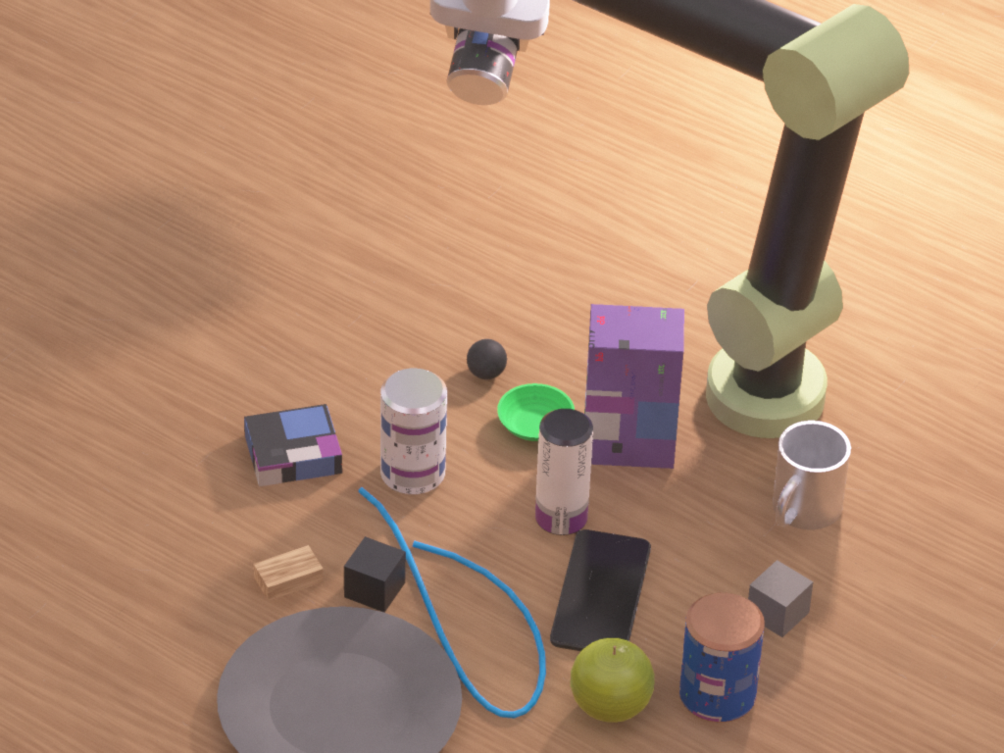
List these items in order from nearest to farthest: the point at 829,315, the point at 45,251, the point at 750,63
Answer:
the point at 750,63 < the point at 829,315 < the point at 45,251

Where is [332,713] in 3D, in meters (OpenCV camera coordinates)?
(-0.161, 0.321, 3.387)

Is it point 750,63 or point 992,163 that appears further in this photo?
point 992,163

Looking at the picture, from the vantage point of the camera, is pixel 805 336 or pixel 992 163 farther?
pixel 992 163

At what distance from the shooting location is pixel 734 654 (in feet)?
10.911

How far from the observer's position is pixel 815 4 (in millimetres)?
4209

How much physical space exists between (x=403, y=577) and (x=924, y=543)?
1.729 ft

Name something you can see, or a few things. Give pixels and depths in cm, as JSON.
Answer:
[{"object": "bowl", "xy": [529, 408], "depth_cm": 369.4}, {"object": "block", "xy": [288, 573], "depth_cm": 349.6}]

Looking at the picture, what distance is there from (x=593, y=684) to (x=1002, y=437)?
1.954 feet

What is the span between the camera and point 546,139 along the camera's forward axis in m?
4.016

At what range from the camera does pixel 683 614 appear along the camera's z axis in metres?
3.497

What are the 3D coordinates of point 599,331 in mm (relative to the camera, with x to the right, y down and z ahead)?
(97, -44, 3545)

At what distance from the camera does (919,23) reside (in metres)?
4.189

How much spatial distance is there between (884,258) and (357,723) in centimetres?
88.1

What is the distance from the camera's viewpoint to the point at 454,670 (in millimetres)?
3415

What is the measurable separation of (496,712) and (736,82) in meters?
1.005

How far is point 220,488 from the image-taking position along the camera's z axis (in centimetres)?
360.4

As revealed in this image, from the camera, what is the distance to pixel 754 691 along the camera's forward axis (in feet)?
11.125
